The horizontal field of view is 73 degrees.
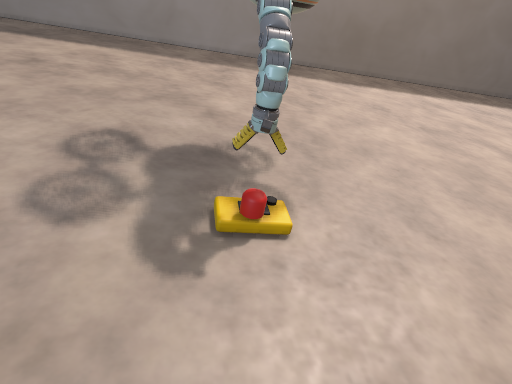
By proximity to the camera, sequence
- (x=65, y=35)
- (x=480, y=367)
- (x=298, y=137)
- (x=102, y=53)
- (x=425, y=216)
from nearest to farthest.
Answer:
1. (x=480, y=367)
2. (x=425, y=216)
3. (x=298, y=137)
4. (x=102, y=53)
5. (x=65, y=35)

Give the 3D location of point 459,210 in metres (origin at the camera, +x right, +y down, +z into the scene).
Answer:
(0.789, 0.072, 1.330)

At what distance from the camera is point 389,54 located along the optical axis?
3411 mm

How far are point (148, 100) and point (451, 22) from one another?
3.15 meters

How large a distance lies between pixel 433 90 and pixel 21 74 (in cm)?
349.5

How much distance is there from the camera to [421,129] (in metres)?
2.20

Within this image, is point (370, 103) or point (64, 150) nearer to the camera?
point (64, 150)

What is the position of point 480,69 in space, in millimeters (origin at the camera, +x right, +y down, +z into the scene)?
(2386, -1302, 3648)

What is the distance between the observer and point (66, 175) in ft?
3.46

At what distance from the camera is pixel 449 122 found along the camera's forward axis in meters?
2.48

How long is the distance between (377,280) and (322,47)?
288.5 centimetres

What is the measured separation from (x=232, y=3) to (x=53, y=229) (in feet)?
8.99

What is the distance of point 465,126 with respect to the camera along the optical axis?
2.47 m

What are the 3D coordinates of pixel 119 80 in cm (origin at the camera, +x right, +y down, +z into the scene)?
(-77.1, -63.0, 193.9)

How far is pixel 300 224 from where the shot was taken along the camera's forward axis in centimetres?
105.8

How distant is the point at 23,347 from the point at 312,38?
326.6 centimetres

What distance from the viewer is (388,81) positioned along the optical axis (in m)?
3.46

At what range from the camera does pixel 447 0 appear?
10.560 ft

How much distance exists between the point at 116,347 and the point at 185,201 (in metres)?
0.50

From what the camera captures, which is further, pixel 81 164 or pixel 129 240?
pixel 81 164

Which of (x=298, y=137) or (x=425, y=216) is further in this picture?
(x=298, y=137)

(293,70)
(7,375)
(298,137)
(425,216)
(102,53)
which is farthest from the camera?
(293,70)

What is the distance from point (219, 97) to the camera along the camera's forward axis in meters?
2.00
